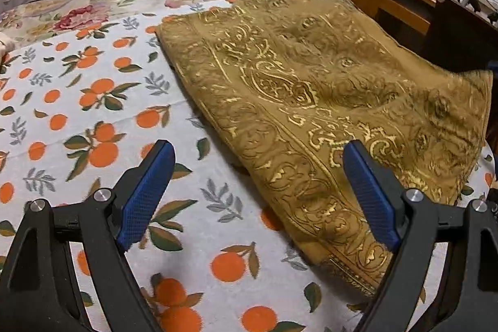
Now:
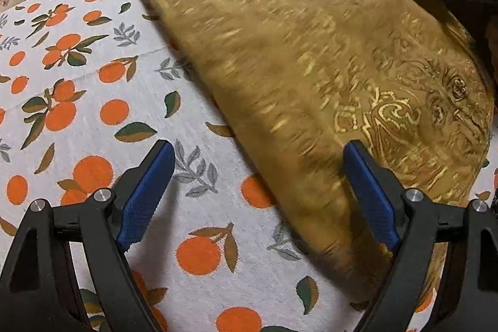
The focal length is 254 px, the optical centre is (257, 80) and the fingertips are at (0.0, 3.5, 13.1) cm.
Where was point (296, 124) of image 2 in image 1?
[293, 171]
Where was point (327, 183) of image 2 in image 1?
[318, 215]
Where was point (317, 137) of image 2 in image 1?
[310, 180]
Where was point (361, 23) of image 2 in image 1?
[352, 76]
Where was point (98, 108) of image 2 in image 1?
[138, 150]
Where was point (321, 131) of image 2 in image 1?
[314, 173]
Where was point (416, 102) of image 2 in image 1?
[400, 138]
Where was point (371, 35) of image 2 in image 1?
[361, 85]
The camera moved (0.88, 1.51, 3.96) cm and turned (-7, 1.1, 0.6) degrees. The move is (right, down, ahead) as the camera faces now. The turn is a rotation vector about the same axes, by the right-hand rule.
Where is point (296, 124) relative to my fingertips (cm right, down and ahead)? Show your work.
In image 1: (293, 171)
Lens distortion: small
Without the rotation = (293, 171) rotated by (7, -1.1, -0.6) degrees = (288, 137)
Parallax in y = 137 - 124 = 13 px
Pixels from centre = 137 - 80 = 57 px
Depth = (focal length × move down - pixels from centre × move ahead) / parallax = (254 × 1.51 - 57 × 3.96) / 13 = (383.54 - 225.72) / 13 = 157.82 / 13 = 12.1 cm
Right of the camera = (x - centre x) × depth / focal length = (296 - 257) × 12.1 / 254 = 1.9 cm
Down from the camera = (y - centre y) × depth / focal length = (124 - 80) × 12.1 / 254 = 2.1 cm
Offset = (right, down, depth) - fingertips = (1.9, 2.1, 12.1) - (0.0, 3.5, 13.1) = (1.9, -1.4, -1.0) cm
Between the fingers? maybe
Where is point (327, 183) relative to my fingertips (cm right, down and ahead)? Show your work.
In image 1: (318, 215)
Lens distortion: too large to triangulate
Estimated depth ≈ 11.1 cm
Right of the camera ≈ 3.3 cm
Down from the camera ≈ 4.9 cm
Offset = (right, down, depth) - fingertips = (3.3, 4.9, 11.1) - (0.0, 3.5, 13.1) = (3.3, 1.4, -2.0) cm
Between the fingers? maybe
